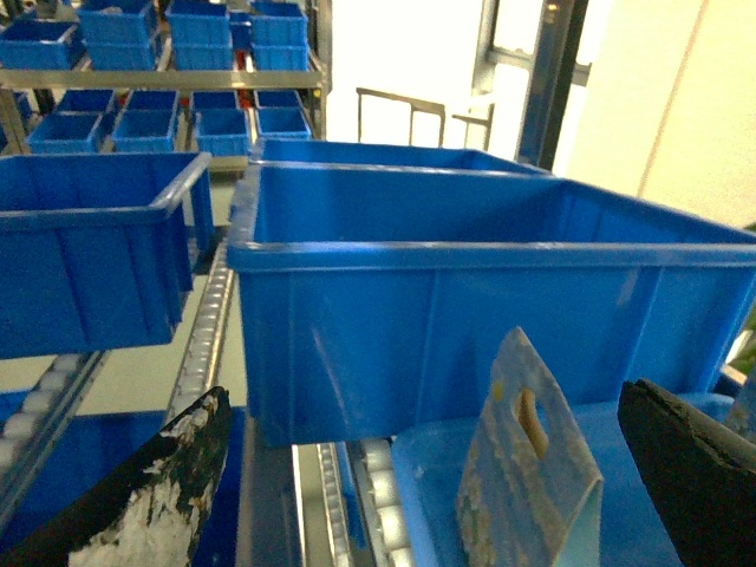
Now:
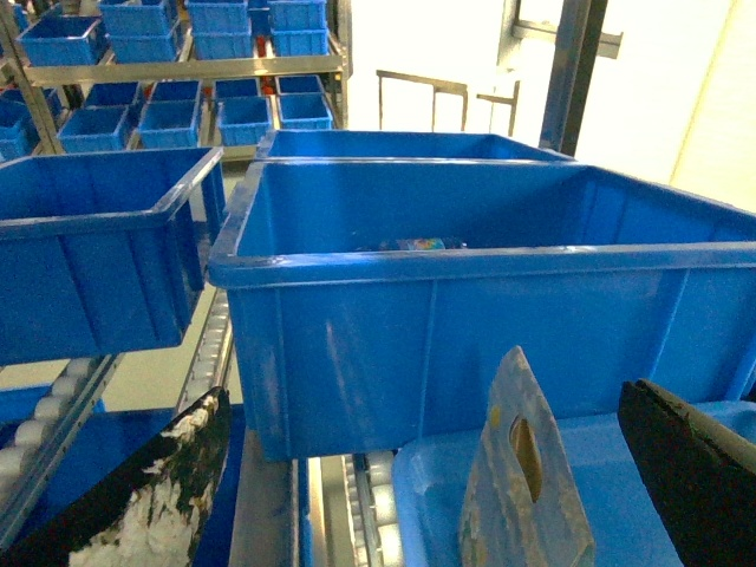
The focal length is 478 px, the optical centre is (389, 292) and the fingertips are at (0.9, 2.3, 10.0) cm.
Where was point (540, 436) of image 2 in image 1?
[544, 402]
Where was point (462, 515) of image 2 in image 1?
[460, 493]
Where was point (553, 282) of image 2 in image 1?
[542, 276]
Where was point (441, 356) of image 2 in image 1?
[439, 344]
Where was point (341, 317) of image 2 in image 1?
[349, 303]
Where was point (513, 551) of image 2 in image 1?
[518, 508]
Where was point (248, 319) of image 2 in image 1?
[260, 303]
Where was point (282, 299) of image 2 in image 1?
[295, 284]
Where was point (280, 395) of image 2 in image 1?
[287, 380]
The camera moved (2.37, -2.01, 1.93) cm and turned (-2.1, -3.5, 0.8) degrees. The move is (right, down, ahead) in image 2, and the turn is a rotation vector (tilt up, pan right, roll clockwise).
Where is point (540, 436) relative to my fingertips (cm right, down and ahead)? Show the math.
Match in image 1: (544, 402)
Lens distortion: small
Without the rotation = (544, 402) rotated by (2.1, 3.5, -0.8) degrees = (577, 384)
Disparity in y = 384 - 436 = -52 px
Pixels from centre = 384 - 292 = 92 px
Depth = (focal length · move down - pixels from centre · move ahead) / disparity = (478 · (-2.01) - 92 · 1.93) / (-52) = (-960.78 - 177.56) / (-52) = -1138.34 / (-52) = 21.9 cm
Right of the camera = (x - centre x) · depth / focal length = (540 - 389) · 21.9 / 478 = 6.9 cm
Down from the camera = (y - centre y) · depth / focal length = (436 - 292) · 21.9 / 478 = 6.6 cm
Offset = (right, down, depth) - fingertips = (6.9, 6.6, 21.9) - (0.9, 2.3, 10.0) = (6.0, 4.3, 11.9) cm
Between the fingers? no
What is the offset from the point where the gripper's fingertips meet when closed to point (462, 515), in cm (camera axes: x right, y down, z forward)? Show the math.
Match in image 1: (460, 493)
Lens distortion: small
Without the rotation = (460, 493) rotated by (2.1, 3.5, -0.8) degrees = (492, 474)
Disparity in y = 474 - 515 = -41 px
Pixels from centre = 474 - 292 = 182 px
Depth = (focal length · move down - pixels from centre · move ahead) / disparity = (478 · (-2.01) - 182 · 1.93) / (-41) = (-960.78 - 351.26) / (-41) = -1312.04 / (-41) = 32.0 cm
Right of the camera ≈ 4.9 cm
Down from the camera ≈ 15.1 cm
Offset = (right, down, depth) - fingertips = (4.9, 15.1, 32.0) - (0.9, 2.3, 10.0) = (4.0, 12.8, 22.0) cm
Between the fingers? no
